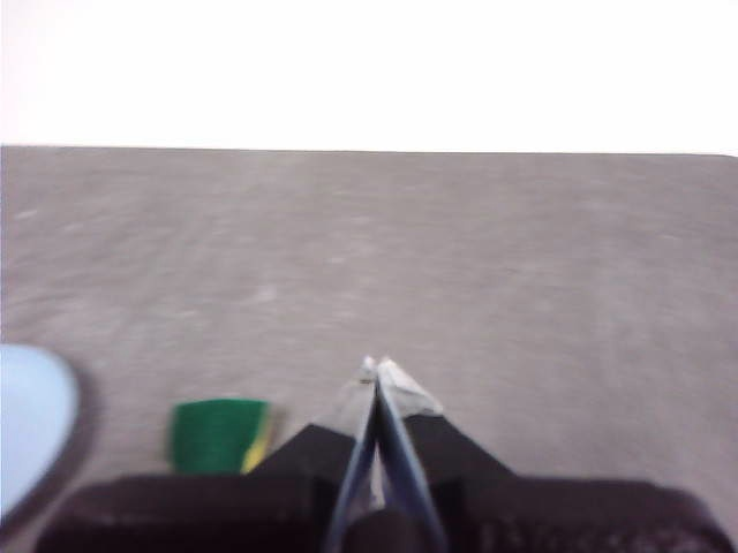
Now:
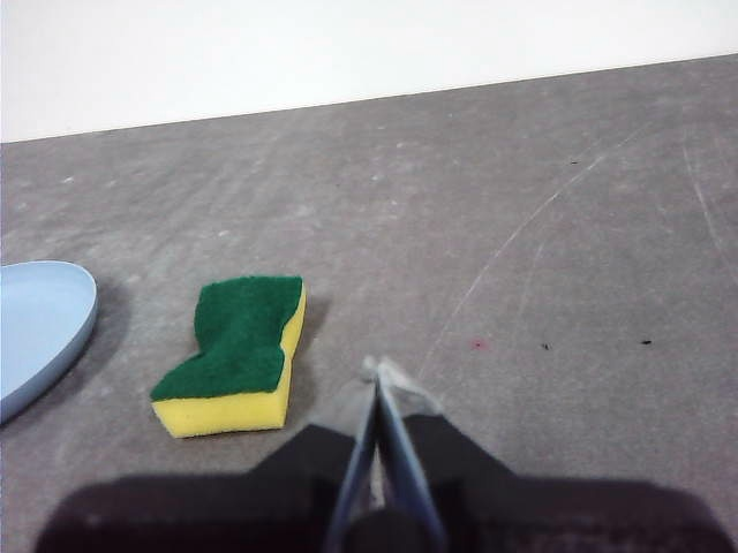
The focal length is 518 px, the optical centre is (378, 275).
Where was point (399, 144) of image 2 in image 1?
[360, 219]
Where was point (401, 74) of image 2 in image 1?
[365, 131]
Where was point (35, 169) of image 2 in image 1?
out of view
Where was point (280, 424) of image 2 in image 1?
out of view
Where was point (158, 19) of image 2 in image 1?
[125, 50]
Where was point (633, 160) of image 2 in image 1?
[562, 275]
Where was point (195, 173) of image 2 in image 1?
[159, 226]
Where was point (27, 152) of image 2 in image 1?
out of view
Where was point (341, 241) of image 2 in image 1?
[302, 338]
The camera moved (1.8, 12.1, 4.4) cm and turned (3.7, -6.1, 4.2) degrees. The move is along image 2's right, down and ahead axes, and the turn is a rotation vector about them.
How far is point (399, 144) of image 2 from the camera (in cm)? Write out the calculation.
Match in image 1: (360, 219)
Lens distortion: small
With the camera's turn undone = (360, 219) rotated by (-3.7, 6.1, -4.2) degrees = (412, 252)
Disparity in y = 252 - 144 = 108 px
Pixels from centre = 252 - 275 = -23 px
Depth = (focal length * move down - pixels from centre * move ahead) / disparity = (518 * 12.1 - (-23) * 4.4) / 108 = (6267.8 - (-101.2)) / 108 = 6369 / 108 = 59.0 cm
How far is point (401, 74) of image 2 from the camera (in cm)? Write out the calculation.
Match in image 1: (365, 131)
Lens distortion: small
With the camera's turn undone = (365, 131) rotated by (-3.7, 6.1, -4.2) degrees = (411, 166)
Disparity in y = 166 - 74 = 92 px
Pixels from centre = 166 - 275 = -109 px
Depth = (focal length * move down - pixels from centre * move ahead) / disparity = (518 * 12.1 - (-109) * 4.4) / 92 = (6267.8 - (-479.6)) / 92 = 6747.4 / 92 = 73.3 cm
